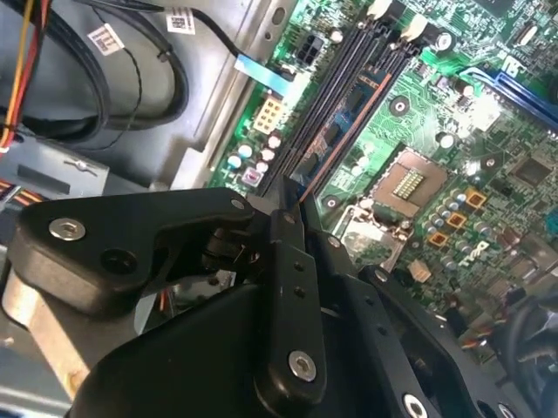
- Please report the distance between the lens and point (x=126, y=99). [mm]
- 215mm.
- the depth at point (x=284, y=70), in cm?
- 18.5cm.
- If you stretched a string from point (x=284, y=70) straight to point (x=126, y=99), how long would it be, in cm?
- 10.3cm.
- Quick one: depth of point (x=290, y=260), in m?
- 0.093m.
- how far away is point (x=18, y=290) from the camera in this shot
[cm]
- 6.8cm.
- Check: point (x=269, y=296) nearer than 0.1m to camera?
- Yes.
